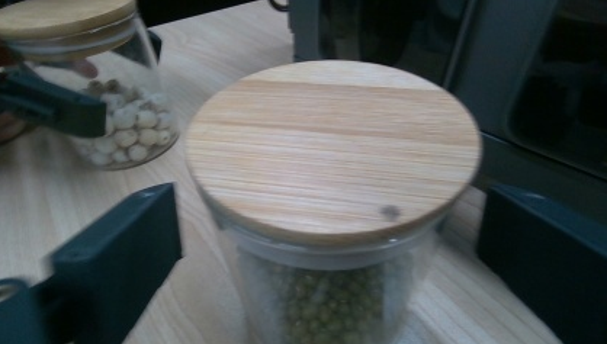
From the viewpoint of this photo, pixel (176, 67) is 326 mm away.
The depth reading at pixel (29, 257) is 154 mm.
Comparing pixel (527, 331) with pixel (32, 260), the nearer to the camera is pixel (527, 331).
